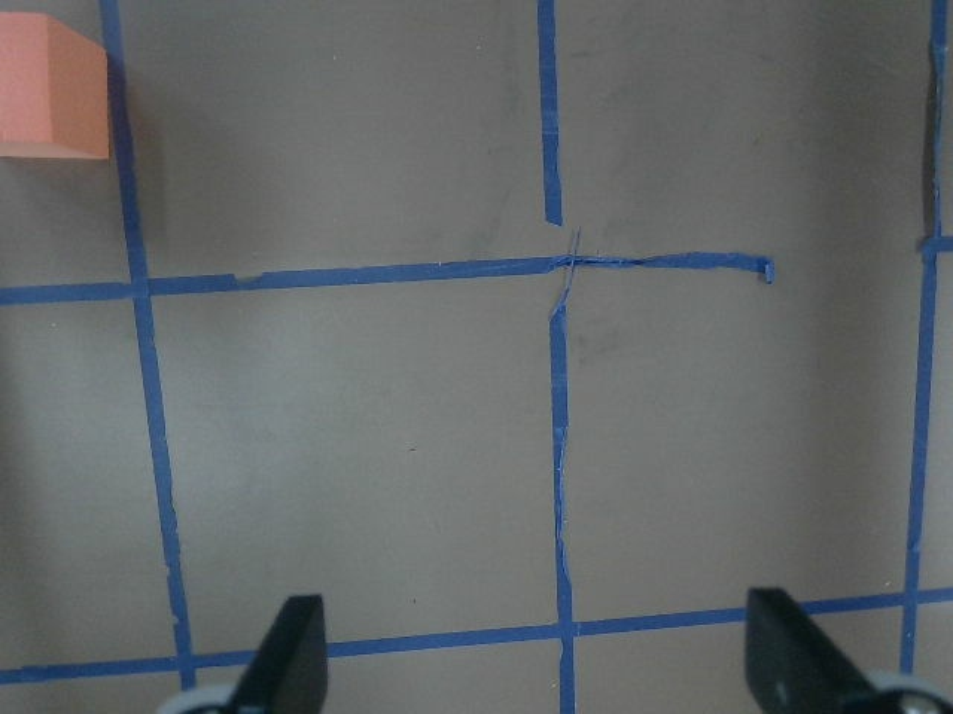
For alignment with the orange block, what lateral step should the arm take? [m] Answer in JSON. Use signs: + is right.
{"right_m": -0.221}
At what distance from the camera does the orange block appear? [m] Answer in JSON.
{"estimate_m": 0.332}
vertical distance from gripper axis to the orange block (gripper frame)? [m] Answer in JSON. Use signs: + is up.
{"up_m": 0.180}
